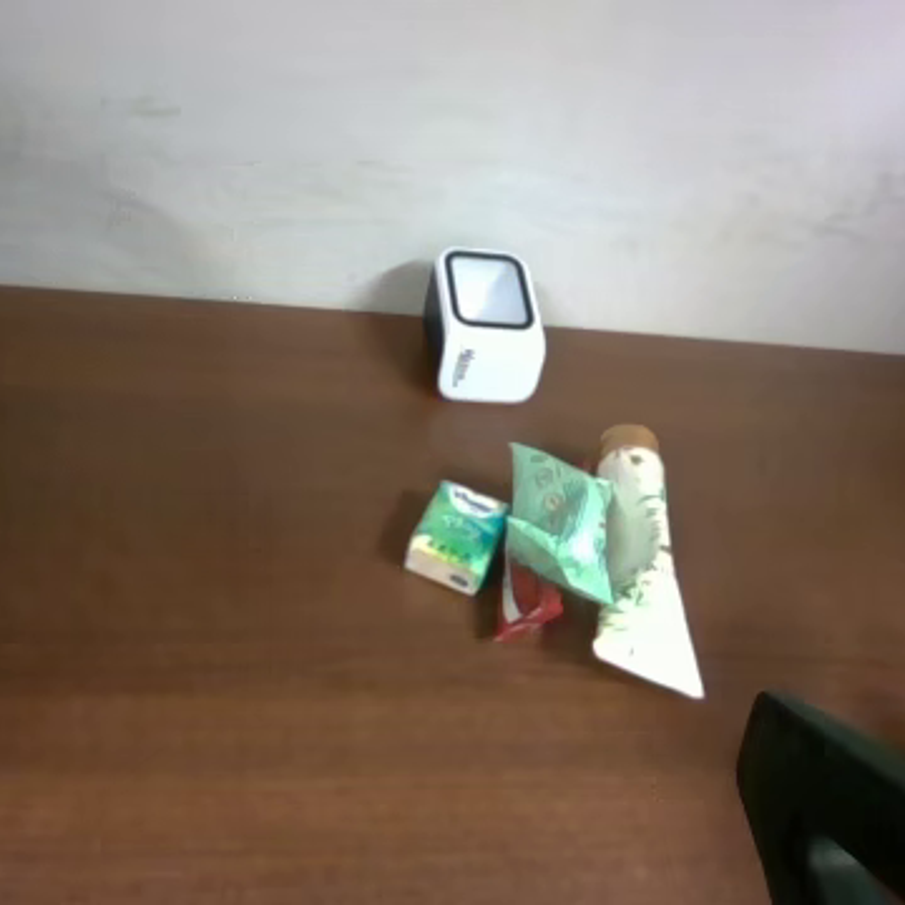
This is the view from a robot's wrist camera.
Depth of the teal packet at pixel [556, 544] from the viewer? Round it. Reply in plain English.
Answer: Roughly 51 cm from the viewpoint.
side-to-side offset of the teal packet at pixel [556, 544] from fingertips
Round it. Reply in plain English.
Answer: My estimate is 13 cm to the right.
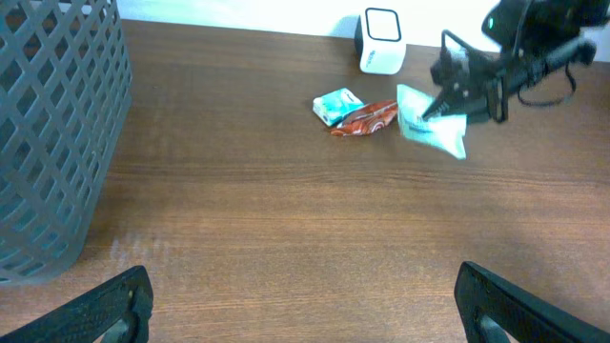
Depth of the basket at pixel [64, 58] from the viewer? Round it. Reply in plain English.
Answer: Roughly 28 cm from the viewpoint.
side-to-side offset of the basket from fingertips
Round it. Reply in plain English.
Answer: My estimate is 22 cm to the left.
